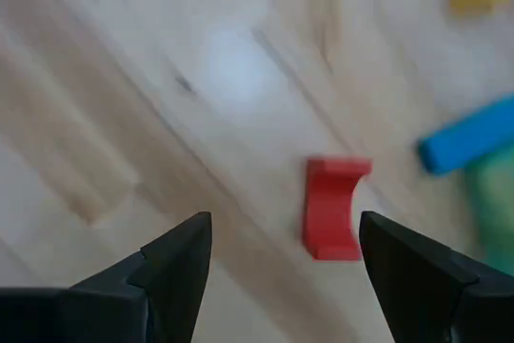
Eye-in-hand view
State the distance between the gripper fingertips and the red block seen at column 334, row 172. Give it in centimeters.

10

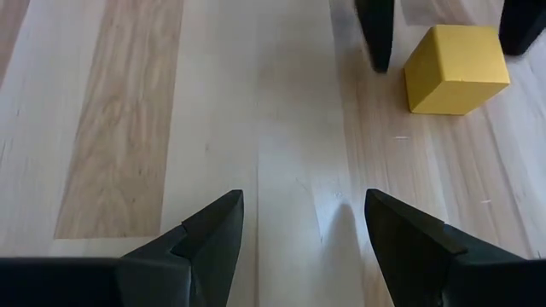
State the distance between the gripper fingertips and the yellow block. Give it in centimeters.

9

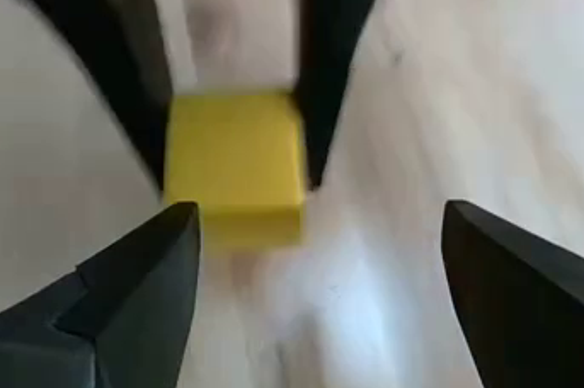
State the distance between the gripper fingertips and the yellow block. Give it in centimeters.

2

